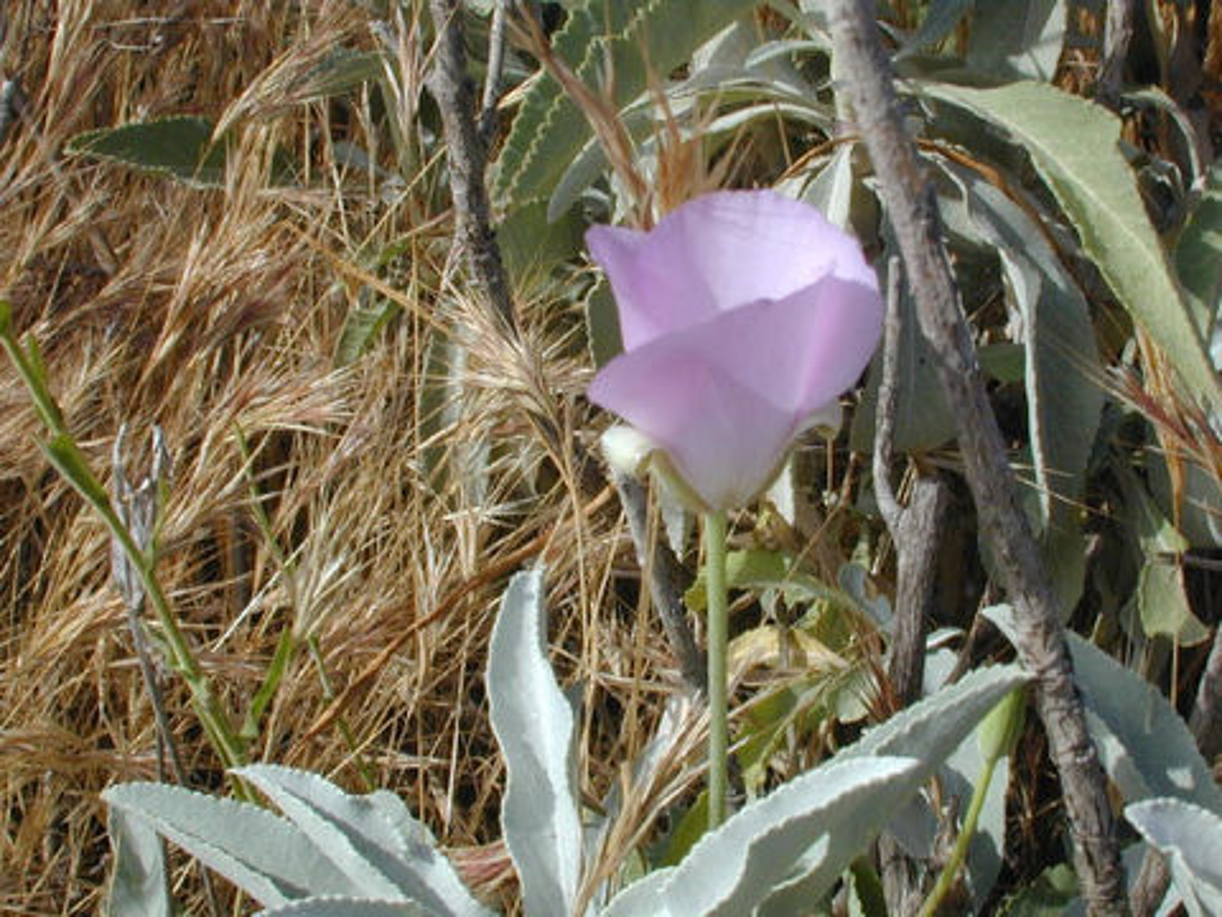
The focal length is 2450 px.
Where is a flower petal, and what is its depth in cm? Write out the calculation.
Pixel: (719, 258)
Endpoints: (612, 278), (849, 235)
Apparent span = √((849 - 612)² + (278 - 235)²) = 241 px
Actual span ≈ 3.3 cm
Distance = focal length × actual span / apparent span = 2450 × 3.3 / 241 = 33.5 cm
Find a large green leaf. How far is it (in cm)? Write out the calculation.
Pixel: (235, 841)
Endpoints: (110, 788), (355, 892)
Apparent span = √((355 - 110)² + (892 - 788)²) = 266 px
Actual span ≈ 4.2 cm
Distance = focal length × actual span / apparent span = 2450 × 4.2 / 266 = 38.7 cm
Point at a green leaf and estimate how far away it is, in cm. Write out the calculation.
Pixel: (1047, 373)
Endpoints: (991, 184), (1073, 607)
Apparent span = √((1073 - 991)² + (607 - 184)²) = 431 px
Actual span ≈ 8.6 cm
Distance = focal length × actual span / apparent span = 2450 × 8.6 / 431 = 48.9 cm
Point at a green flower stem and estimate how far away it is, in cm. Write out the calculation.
Pixel: (716, 668)
Endpoints: (716, 513), (716, 826)
Apparent span = 826 - 513 = 313 px
Actual span ≈ 4.6 cm
Distance = focal length × actual span / apparent span = 2450 × 4.6 / 313 = 36.0 cm
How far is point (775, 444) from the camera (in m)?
0.34
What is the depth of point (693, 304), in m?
0.34
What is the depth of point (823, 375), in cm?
33.8
